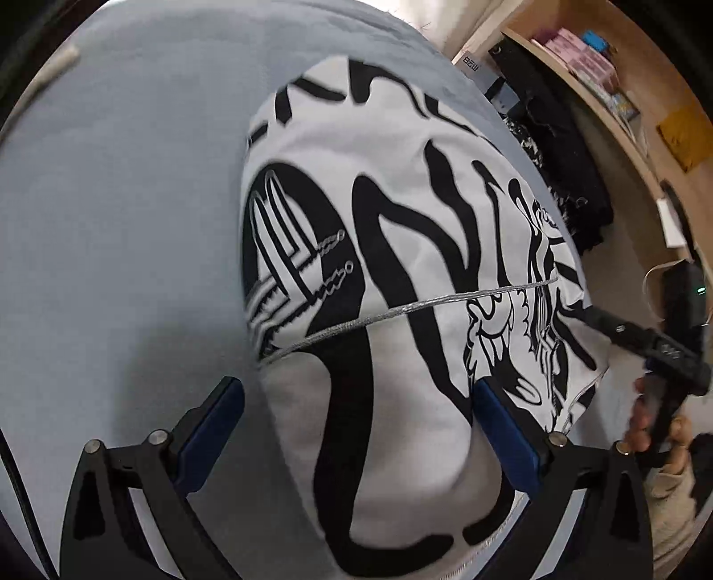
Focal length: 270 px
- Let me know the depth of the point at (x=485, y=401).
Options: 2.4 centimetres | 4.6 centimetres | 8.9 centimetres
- 8.9 centimetres
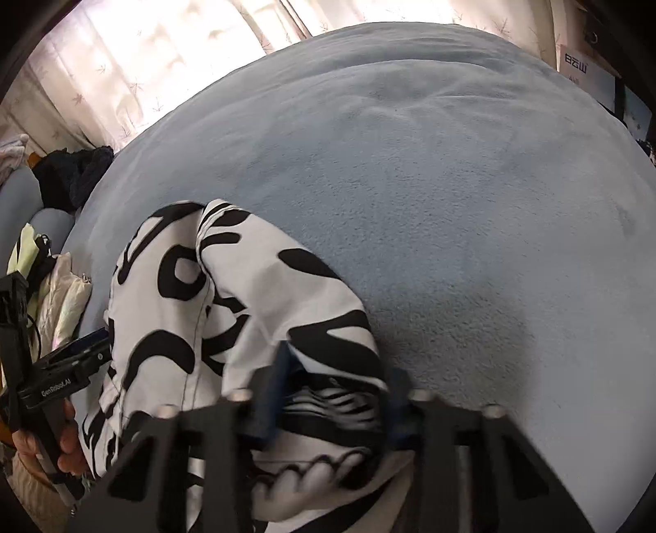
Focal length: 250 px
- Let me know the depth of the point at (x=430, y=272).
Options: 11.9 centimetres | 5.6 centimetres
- 11.9 centimetres
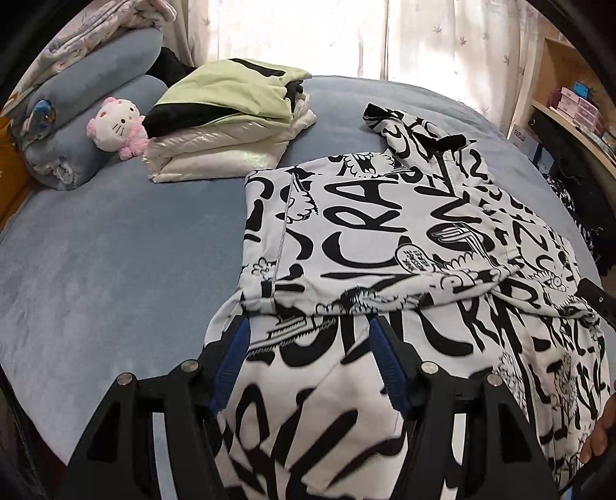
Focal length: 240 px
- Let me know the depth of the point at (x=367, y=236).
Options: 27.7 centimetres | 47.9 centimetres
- 27.7 centimetres
